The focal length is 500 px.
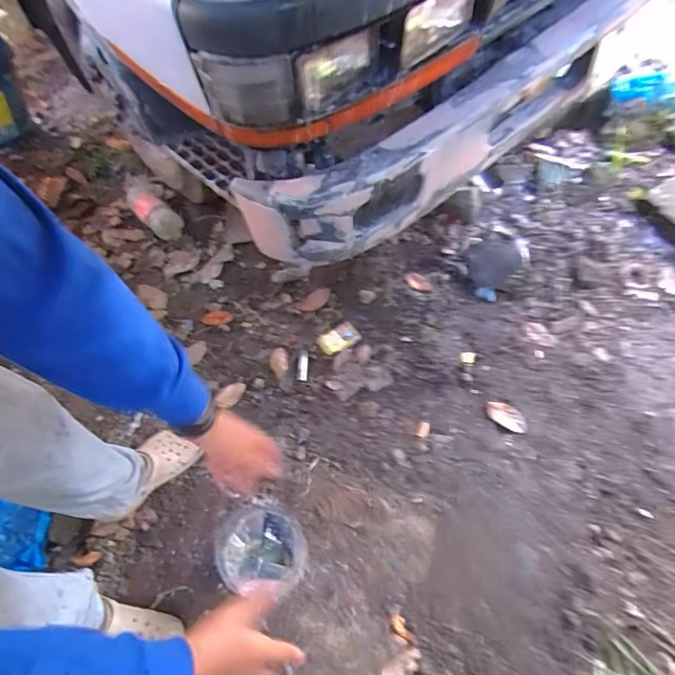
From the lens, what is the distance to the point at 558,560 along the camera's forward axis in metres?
1.11

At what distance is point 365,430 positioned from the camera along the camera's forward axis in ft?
4.23

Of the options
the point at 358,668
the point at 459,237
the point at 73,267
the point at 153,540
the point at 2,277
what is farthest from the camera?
the point at 459,237

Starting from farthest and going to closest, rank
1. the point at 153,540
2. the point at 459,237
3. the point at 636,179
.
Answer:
the point at 636,179 → the point at 459,237 → the point at 153,540

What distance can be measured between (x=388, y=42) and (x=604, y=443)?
105.1 centimetres

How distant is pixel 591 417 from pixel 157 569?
112.6 cm

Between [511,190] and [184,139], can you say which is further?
[511,190]

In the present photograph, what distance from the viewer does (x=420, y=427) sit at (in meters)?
1.29

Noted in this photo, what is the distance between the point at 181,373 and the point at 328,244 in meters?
0.56

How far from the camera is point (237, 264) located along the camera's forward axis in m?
1.59

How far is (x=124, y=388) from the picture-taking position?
1.514 feet

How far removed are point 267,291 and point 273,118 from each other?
76.8cm

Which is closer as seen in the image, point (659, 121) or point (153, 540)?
point (153, 540)

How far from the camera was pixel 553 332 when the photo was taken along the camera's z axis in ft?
4.80

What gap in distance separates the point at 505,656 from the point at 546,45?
4.184 feet

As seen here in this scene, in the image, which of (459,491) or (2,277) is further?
(459,491)

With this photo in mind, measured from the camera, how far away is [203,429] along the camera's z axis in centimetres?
56.1

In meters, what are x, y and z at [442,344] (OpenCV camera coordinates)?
(0.303, 0.020, 1.435)

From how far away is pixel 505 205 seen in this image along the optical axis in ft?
5.46

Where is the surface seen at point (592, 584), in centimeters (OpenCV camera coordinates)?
(55.7, 53.8, 108.8)

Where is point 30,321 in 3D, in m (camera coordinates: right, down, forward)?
(-0.235, -0.013, 0.382)

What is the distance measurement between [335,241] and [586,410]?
824 millimetres

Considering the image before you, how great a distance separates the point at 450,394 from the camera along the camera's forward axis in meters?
1.35
